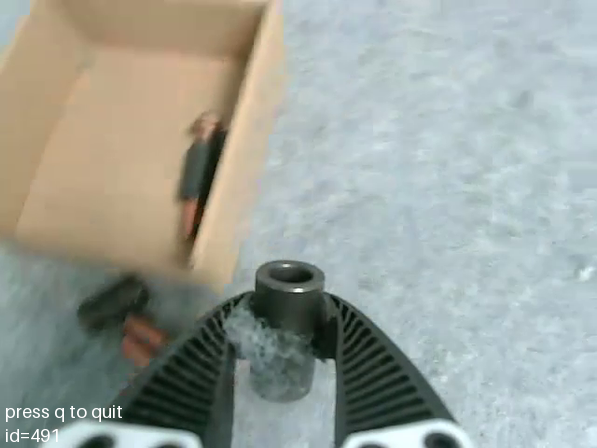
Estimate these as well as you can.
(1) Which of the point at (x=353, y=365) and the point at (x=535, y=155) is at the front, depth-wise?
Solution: point at (x=353, y=365)
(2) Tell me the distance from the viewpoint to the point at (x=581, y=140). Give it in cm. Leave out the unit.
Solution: 24.3
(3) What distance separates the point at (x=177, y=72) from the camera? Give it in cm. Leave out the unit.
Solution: 28.4
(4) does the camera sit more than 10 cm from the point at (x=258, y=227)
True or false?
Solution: true
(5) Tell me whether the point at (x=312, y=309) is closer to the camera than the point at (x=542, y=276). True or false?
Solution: true
